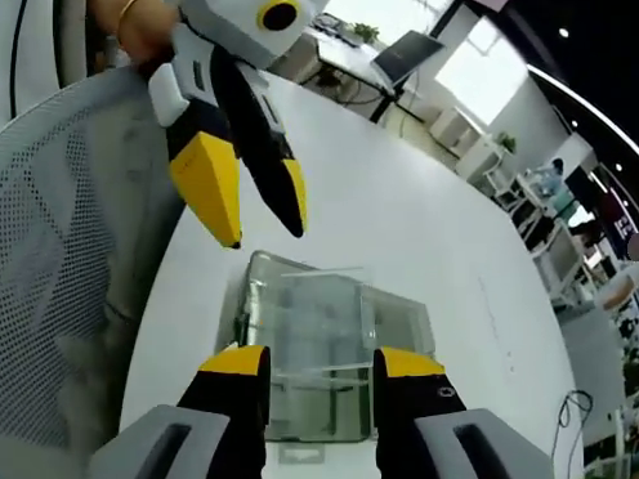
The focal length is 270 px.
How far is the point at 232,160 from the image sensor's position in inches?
4.05

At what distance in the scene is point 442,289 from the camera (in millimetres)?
426

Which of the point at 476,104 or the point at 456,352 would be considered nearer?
the point at 456,352

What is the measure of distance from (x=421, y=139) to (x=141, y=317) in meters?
4.324

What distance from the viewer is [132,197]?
21.2 centimetres

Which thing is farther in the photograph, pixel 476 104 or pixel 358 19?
pixel 476 104

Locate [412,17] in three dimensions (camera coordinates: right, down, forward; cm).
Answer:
(151.6, -359.5, 313.5)

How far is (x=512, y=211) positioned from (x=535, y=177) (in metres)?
0.987

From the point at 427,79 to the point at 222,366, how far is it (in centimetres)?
519.3

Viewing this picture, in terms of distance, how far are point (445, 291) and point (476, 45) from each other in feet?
17.309

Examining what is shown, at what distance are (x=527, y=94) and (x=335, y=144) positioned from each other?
5853 millimetres

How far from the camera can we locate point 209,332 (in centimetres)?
21.6

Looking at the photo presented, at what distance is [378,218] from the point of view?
1.486ft

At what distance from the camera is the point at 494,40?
318.0 cm

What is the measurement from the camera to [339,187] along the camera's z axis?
452 mm

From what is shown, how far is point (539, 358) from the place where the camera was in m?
0.470

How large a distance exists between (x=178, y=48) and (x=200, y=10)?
33mm

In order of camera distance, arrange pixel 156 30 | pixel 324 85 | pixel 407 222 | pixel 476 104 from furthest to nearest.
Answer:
pixel 476 104 > pixel 324 85 > pixel 407 222 > pixel 156 30

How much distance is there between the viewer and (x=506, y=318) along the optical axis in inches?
19.24

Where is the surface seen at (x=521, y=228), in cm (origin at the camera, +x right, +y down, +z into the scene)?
(293.9, -12.4, 318.6)

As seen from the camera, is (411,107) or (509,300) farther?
(411,107)

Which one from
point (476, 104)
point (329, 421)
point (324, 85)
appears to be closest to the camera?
point (329, 421)

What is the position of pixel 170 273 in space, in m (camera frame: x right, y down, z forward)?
(-0.140, 0.034, 0.229)
